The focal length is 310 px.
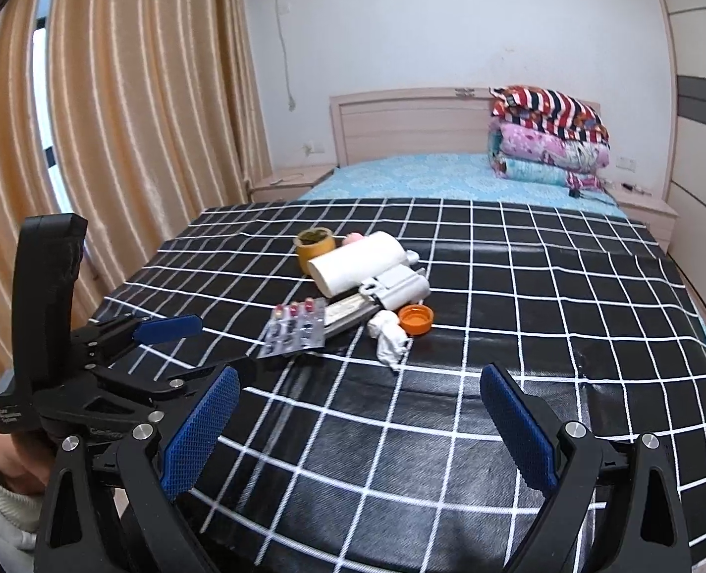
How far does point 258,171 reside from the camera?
6.619 feet

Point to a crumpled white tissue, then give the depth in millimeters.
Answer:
[389,335], 242 millimeters

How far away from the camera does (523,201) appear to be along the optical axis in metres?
1.09

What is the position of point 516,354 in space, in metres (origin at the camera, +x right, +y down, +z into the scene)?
(0.134, 0.056, 0.220)

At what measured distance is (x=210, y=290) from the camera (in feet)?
1.23

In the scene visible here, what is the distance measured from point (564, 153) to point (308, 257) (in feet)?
4.80

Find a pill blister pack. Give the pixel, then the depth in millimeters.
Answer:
[297,331], 275 millimeters

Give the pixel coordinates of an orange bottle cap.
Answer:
(416,319)

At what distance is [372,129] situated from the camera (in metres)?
1.84

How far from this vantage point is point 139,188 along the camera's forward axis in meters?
1.18

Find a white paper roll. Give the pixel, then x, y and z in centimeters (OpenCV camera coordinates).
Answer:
(356, 261), at (0.4, -2.6, 32.0)

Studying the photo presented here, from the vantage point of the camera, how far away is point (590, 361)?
192 millimetres

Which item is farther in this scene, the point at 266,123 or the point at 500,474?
the point at 266,123

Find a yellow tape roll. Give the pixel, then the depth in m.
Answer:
(314,246), 0.340 m

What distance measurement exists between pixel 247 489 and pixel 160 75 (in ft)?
6.09

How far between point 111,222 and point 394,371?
1.49 meters

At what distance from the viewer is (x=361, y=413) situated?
0.686 feet

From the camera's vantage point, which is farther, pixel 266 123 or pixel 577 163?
pixel 266 123

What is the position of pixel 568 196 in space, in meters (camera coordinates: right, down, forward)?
(0.998, -0.423, 1.111)

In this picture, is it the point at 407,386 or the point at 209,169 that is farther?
the point at 209,169

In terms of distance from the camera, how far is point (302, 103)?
1895 mm

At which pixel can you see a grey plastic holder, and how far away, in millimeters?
(397, 284), 289 millimeters

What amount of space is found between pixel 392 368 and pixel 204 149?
181.0 cm
